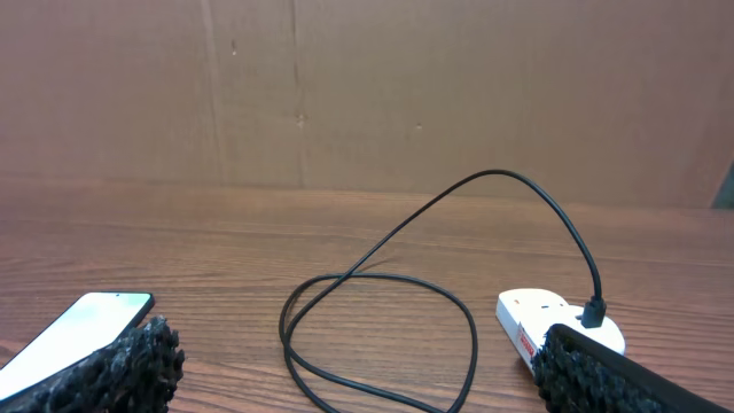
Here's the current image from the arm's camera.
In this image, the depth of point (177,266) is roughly 0.437 metres.
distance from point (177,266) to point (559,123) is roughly 0.566 metres
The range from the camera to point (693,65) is 0.507 metres.
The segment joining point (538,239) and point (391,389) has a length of 0.310 metres.
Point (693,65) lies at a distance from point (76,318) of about 0.799 metres.
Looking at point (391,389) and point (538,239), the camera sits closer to point (391,389).
